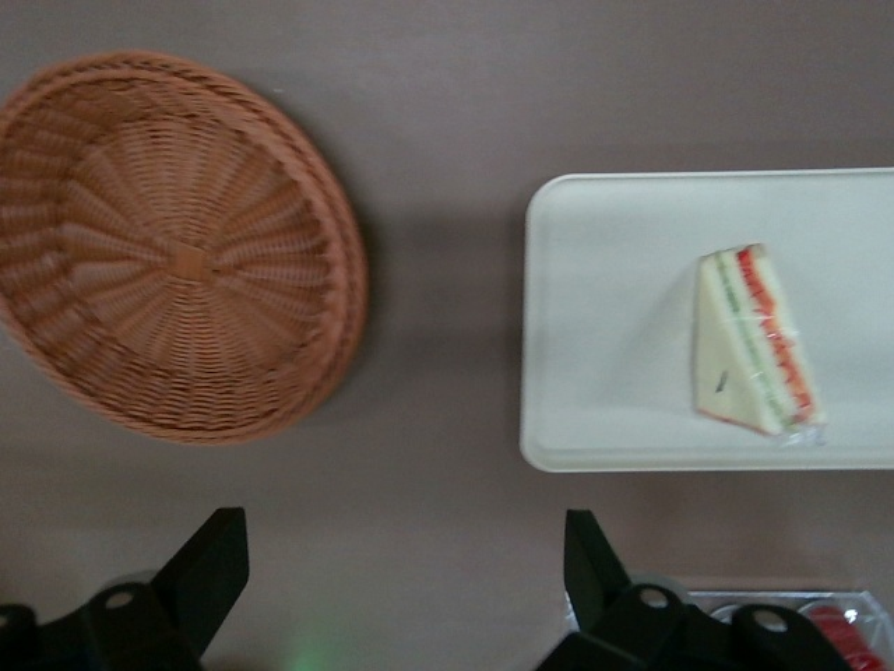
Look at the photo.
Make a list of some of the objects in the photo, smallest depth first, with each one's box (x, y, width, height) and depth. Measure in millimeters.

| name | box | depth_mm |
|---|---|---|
| brown wicker basket | [0, 52, 367, 391] | 437 |
| white tray | [521, 169, 373, 302] | 445 |
| clear plastic container | [689, 591, 205, 77] | 558 |

